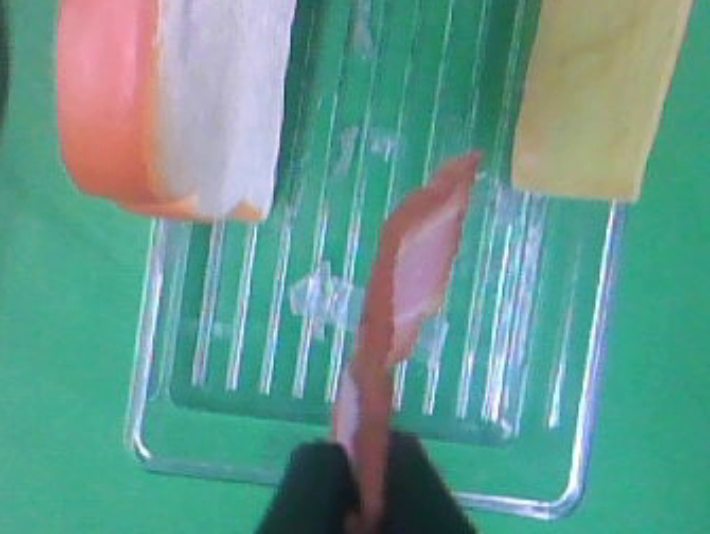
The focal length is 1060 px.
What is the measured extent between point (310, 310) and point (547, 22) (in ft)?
0.399

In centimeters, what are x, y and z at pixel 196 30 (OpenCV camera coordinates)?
(-3.3, -4.9, 21.9)

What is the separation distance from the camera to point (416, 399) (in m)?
0.353

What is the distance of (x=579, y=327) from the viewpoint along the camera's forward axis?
36.0 centimetres

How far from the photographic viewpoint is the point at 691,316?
0.366 meters

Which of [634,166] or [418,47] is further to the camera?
[418,47]

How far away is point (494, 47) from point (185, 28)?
158 mm

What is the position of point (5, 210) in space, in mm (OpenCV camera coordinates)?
(-111, -18, 334)

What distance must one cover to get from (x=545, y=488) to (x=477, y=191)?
0.105 meters

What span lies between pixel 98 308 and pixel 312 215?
0.075 meters

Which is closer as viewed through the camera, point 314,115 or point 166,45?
point 166,45

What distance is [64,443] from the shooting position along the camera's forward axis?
13.57 inches

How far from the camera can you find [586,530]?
369mm

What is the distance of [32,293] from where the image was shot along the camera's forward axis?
0.338 meters

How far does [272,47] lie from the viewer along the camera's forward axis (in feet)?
0.959

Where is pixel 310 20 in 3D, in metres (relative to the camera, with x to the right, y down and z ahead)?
(-0.014, -0.079, 0.339)

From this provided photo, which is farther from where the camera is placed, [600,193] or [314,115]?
[314,115]

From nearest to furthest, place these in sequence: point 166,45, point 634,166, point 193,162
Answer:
point 166,45 → point 193,162 → point 634,166

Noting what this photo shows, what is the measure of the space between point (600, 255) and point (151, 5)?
0.674ft

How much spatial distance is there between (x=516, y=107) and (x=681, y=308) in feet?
0.296

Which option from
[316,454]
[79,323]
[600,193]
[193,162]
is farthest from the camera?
[79,323]

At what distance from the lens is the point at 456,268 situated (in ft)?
1.149

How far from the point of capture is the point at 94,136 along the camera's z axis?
0.209m
